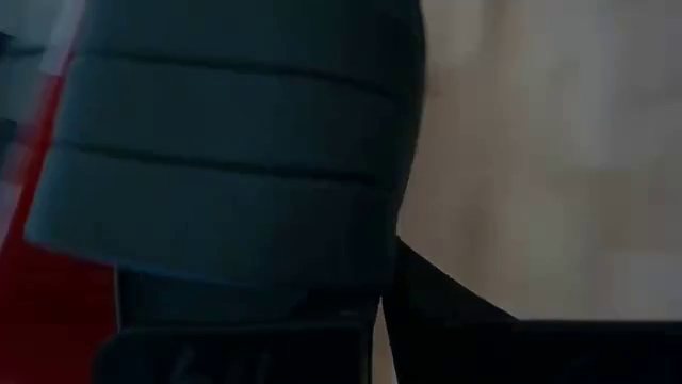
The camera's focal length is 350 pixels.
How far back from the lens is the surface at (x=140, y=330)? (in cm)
About 3.4 centimetres.
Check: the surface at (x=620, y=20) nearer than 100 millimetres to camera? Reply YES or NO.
NO.
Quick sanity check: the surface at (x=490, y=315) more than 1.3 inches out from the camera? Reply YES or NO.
YES.
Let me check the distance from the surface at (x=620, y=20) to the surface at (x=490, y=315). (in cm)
About 42.7 centimetres.
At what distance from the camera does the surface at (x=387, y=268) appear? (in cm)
About 8.7 centimetres.
